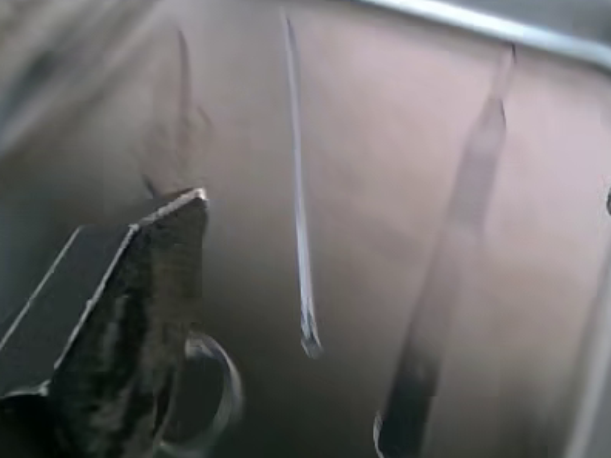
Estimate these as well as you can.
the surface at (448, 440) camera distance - 12.7cm
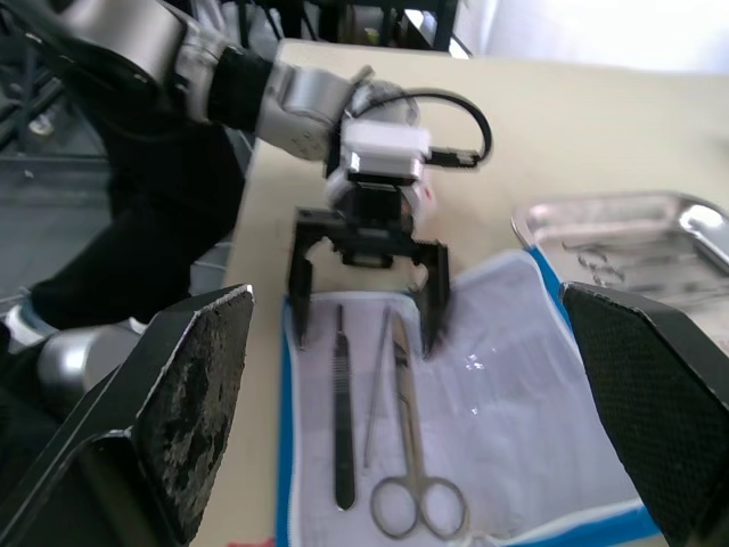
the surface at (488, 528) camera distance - 19.4cm
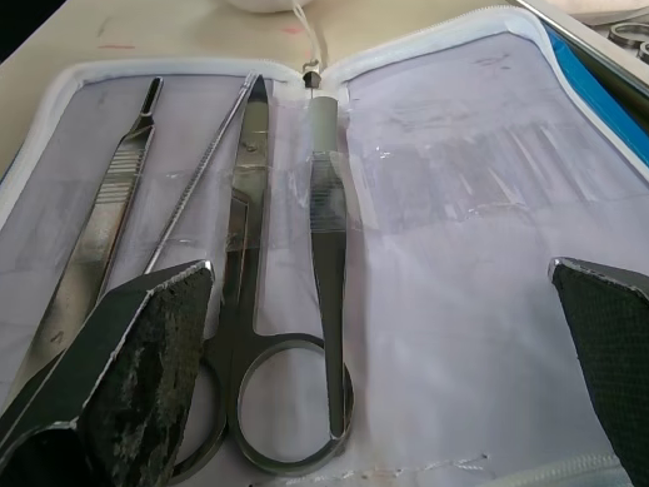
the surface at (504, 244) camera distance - 10.8cm
